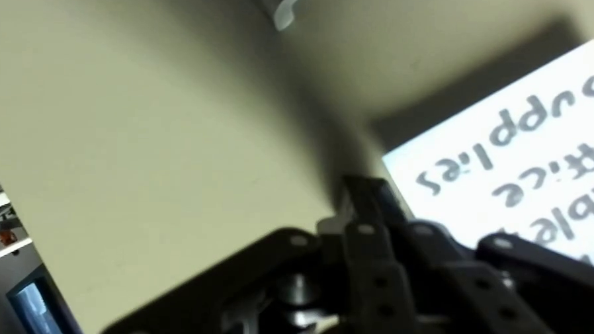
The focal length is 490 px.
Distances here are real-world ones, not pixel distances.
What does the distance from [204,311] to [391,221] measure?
6.5cm

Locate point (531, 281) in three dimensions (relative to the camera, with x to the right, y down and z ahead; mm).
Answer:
(53, 26, 114)

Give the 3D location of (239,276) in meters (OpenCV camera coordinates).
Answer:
(-0.013, 0.024, 0.105)

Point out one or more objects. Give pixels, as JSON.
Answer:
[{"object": "white label", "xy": [536, 157]}]

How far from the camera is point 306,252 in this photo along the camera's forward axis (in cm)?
11.7

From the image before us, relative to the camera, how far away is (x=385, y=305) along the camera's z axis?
0.299 ft

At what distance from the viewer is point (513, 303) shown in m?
0.09

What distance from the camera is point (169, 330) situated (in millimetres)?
88

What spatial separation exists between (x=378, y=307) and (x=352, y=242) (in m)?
0.03

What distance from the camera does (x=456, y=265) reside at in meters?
0.11

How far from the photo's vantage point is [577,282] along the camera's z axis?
0.11 metres

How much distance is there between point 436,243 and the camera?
124 millimetres

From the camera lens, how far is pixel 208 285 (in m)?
0.10

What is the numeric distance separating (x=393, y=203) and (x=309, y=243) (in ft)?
0.13
